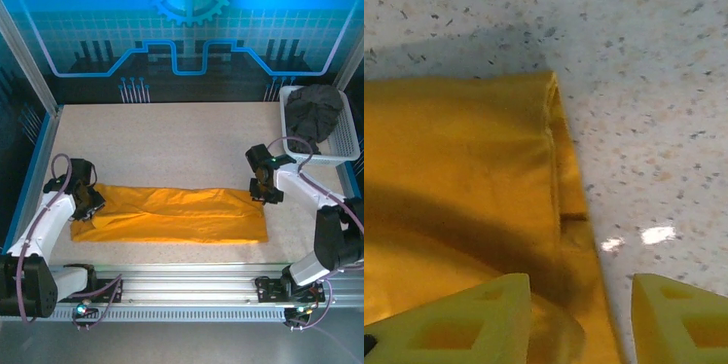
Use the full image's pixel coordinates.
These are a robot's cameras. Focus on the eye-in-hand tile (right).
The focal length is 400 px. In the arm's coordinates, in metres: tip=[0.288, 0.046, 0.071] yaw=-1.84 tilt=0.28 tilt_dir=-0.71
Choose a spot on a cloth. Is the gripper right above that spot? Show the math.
Cloth: pixel (399, 181)
Going straight down, the gripper lands at: (563, 214)
Offset right in the image: about -0.055 m
Offset up in the image: about 0.013 m
Image right, in the arm's axes = (cos(yaw), sin(yaw)) = (cos(-1.84), sin(-1.84)) = (-0.266, -0.964)
Image up, in the arm's axes = (-sin(yaw), cos(yaw)) = (0.964, -0.266)
Move = offset right * image right + offset up * image up = -0.055 * (-0.266, -0.964) + 0.013 * (0.964, -0.266) = (0.027, 0.050) m
Goal = tip + move = (0.288, 0.046) + (0.027, 0.050) = (0.315, 0.096) m
Length of the move = sqrt(0.027^2 + 0.050^2) = 0.057 m
Lined up (within 0.02 m)? 0.057 >= 0.02, so no
